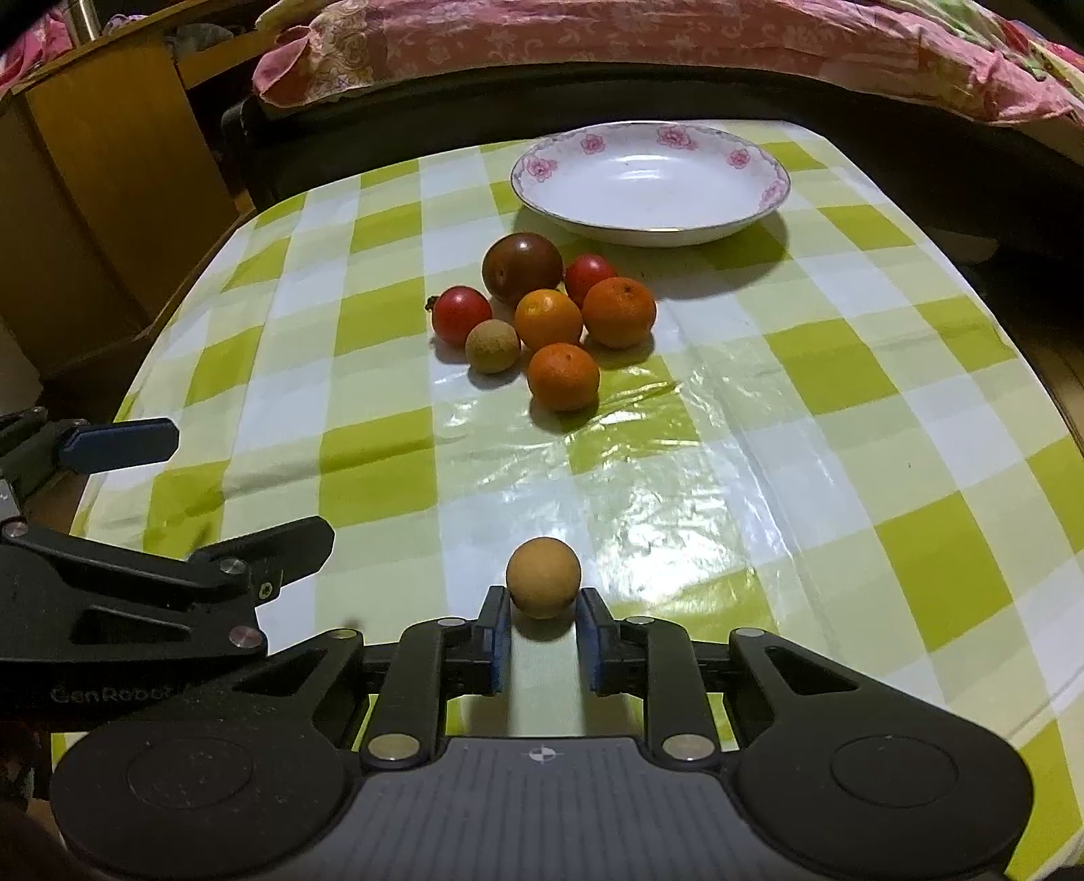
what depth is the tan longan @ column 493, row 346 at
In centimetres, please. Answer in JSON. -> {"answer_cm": 22.3}
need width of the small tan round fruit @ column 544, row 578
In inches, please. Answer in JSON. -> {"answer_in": 0.9}
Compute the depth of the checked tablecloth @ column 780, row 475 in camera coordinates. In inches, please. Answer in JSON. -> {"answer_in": 7.3}
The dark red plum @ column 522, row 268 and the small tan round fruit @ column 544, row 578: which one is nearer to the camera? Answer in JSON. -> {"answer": "small tan round fruit"}
